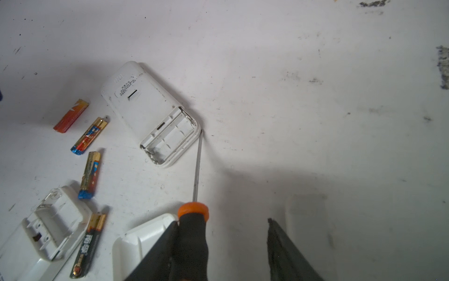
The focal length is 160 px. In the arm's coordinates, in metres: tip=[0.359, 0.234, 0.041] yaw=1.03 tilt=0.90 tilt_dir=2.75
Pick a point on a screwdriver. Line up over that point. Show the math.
Screwdriver: at (193, 233)
Going straight down, the gripper lands at: (229, 224)
Offset right in the image ≈ -0.009 m
Offset up in the image ≈ -0.001 m
Image right, in the arm's axes = (cos(yaw), sin(yaw)) = (cos(1.03), sin(1.03)) = (0.515, 0.857)
Image up, in the arm's axes = (-sin(yaw), cos(yaw)) = (-0.857, 0.515)
Move = offset right · image right + offset up · image up = -0.009 · (0.515, 0.857) + (-0.001) · (-0.857, 0.515) = (-0.004, -0.008) m
Target = tip + move = (0.359, 0.234) + (-0.004, -0.008) = (0.355, 0.226) m
Distance to move = √((-0.004)² + (-0.008)²) = 0.009 m
Lined up before the move (within 0.02 m)? 0.009 < 0.02, so yes
